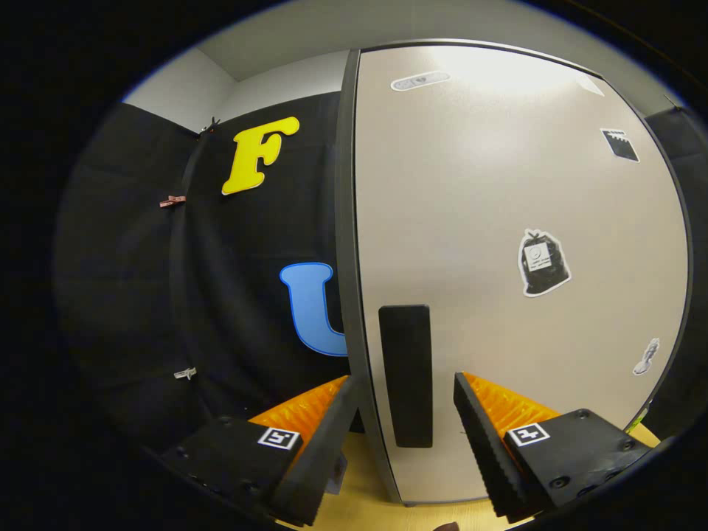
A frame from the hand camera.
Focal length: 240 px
Prompt: How far is the surface at (302,150) from where the picture was taken, in metres?
Response: The surface at (302,150) sits about 0.71 m away.

Prompt: Estimate the distance between the camera and the surface at (356,257). Measure in metres.
Response: 0.18 m or so.

Prompt: Tell me if the surface at (600,209) is farther away than the surface at (273,355).
Response: no

Prompt: Using depth, how far is the surface at (356,257) from the surface at (302,150), in metres?
Response: They're about 0.70 m apart.

Prompt: Distance from the surface at (427,226) to the surface at (600,209), in metres?
Response: I'd say 0.15 m.

Prompt: How far apart are the surface at (273,355) and the surface at (416,227) in real space, point to point, in metres?
Response: It comes to 0.69 m.

Prompt: What depth would a depth sensor at the camera report for the surface at (561,122), in metres?
Response: The camera is 0.12 m from the surface at (561,122).

Prompt: So how far away from us is the surface at (427,226) in this picture, in metres?
Response: 0.16 m from the camera.

